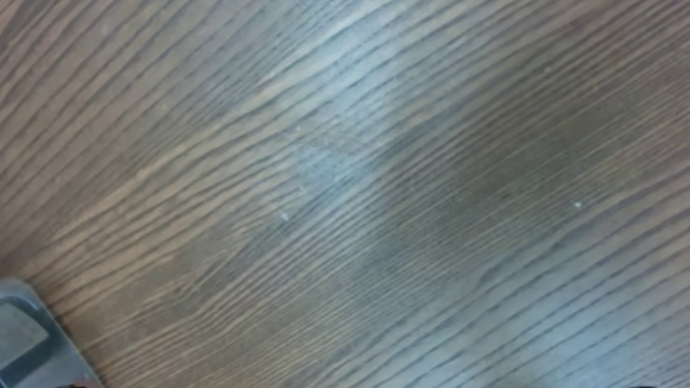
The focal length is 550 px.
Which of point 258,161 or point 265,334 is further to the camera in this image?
point 265,334

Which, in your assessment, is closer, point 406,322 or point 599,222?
point 599,222

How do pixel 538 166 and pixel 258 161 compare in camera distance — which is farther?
pixel 258 161

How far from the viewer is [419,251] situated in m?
0.328

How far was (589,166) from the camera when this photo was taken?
305 millimetres

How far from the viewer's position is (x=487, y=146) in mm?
310

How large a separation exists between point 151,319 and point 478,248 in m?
0.216

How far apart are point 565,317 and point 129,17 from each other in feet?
1.018

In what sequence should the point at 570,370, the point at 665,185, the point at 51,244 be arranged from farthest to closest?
the point at 51,244
the point at 570,370
the point at 665,185

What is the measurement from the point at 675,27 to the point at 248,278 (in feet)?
0.909

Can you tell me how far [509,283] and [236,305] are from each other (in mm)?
170

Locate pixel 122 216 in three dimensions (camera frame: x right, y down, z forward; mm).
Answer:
(-140, 14, 348)

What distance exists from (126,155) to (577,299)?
0.285 m

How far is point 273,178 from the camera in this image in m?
0.330

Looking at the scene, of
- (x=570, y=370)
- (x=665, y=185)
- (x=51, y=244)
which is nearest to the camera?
(x=665, y=185)

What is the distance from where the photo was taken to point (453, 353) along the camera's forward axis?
1.110ft

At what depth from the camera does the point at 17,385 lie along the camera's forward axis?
316 millimetres

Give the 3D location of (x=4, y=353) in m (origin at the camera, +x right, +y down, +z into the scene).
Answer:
(-0.201, 0.094, 0.319)

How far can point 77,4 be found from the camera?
32.4cm

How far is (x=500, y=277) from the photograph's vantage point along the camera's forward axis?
0.324 metres

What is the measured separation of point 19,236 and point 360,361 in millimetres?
238

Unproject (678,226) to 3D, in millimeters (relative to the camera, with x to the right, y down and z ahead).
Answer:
(187, 18, 305)

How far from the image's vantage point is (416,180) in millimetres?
319
